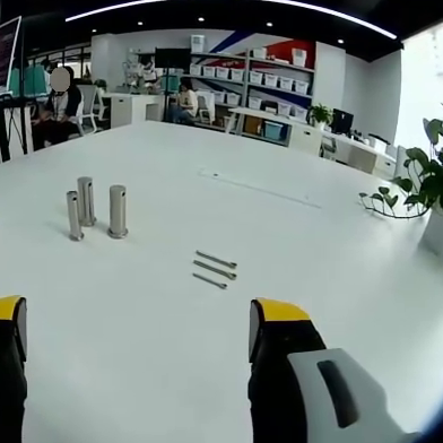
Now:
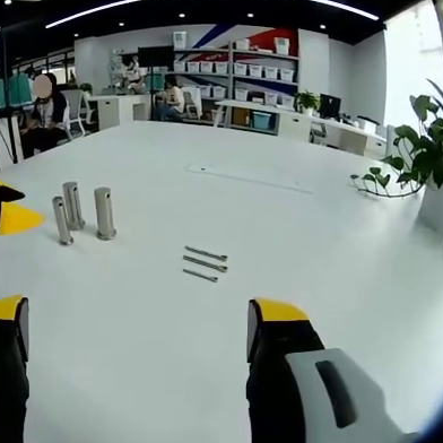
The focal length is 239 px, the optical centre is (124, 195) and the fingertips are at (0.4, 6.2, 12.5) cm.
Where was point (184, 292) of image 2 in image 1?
[191, 296]
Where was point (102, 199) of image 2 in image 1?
[117, 197]
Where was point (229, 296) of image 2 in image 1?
[236, 303]
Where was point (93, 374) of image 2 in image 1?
[97, 375]
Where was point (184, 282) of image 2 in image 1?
[192, 287]
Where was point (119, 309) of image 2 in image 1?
[127, 309]
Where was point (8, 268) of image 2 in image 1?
[16, 261]
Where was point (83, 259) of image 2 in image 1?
[93, 256]
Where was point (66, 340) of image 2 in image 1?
[71, 339]
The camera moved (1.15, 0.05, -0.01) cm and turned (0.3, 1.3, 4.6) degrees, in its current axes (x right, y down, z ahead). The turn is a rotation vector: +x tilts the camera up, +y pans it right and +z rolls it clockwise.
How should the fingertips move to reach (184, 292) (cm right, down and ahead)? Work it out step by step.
In image 1: (191, 296)
Lens distortion: too large to triangulate
Depth by eye ~ 21.5 cm
Right of the camera ~ 5.9 cm
Down from the camera ~ 9.4 cm
Offset = (right, down, depth) - fingertips = (5.9, 9.4, 21.5) - (0.4, 6.2, 12.5) = (5.5, 3.2, 9.0) cm
Between the fingers? no
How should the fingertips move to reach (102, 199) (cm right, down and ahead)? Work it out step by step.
In image 1: (117, 197)
Lens distortion: small
With the camera's turn undone = (117, 197) rotated by (-0.3, -1.3, -4.6) degrees = (112, 199)
Parallax in x = 112 - 102 = 10 px
Pixels from centre = 112 - 124 = -12 px
Depth = (focal length * move right - pixels from centre * move ahead) / parallax = (239 * 1.15 - (-12) * (-0.01)) / 10 = (274.85 - 0.12) / 10 = 274.73 / 10 = 27.5 cm
Right of the camera = (x - centre x) * depth / focal length = (102 - 124) * 27.5 / 239 = -2.5 cm
Down from the camera = (y - centre y) * depth / focal length = (199 - 195) * 27.5 / 239 = 0.5 cm
Offset = (right, down, depth) - fingertips = (-2.5, 0.5, 27.5) - (0.4, 6.2, 12.5) = (-2.9, -5.7, 15.0) cm
Between the fingers? no
